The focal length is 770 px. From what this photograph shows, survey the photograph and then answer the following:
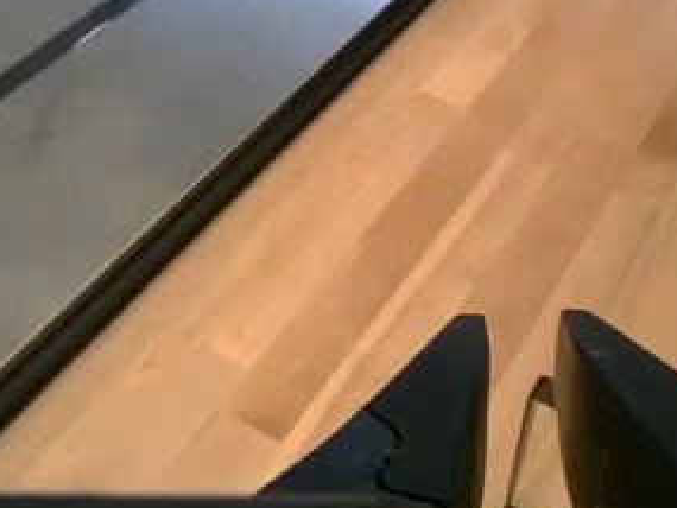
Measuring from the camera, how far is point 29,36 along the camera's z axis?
6.623 feet

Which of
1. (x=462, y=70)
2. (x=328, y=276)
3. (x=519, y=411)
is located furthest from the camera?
(x=462, y=70)

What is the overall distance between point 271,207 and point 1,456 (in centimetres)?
23.5

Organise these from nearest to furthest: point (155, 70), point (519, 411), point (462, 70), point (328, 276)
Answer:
point (519, 411), point (328, 276), point (462, 70), point (155, 70)

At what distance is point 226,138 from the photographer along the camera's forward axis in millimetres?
1786

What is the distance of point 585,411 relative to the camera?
91 millimetres

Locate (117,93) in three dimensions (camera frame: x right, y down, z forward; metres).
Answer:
(-0.512, -0.381, 1.889)

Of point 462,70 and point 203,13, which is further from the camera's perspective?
point 203,13

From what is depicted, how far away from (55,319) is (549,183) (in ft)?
1.19

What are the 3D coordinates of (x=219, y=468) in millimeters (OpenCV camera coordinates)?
(-68, 126, 473)

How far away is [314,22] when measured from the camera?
2.02 m

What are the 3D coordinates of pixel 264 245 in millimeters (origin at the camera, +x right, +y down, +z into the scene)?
(-50, -7, 567)

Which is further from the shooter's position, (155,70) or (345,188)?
(155,70)

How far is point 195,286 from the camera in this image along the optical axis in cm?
54.9

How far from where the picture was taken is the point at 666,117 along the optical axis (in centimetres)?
61.9

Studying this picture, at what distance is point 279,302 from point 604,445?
0.46 metres

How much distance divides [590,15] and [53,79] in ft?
5.02

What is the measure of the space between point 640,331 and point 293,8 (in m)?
1.77

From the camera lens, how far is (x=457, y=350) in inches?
3.61

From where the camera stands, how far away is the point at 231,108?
1.85 metres

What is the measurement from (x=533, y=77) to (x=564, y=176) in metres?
0.12

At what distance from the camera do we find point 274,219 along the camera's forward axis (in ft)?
1.90

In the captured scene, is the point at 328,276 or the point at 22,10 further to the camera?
the point at 22,10
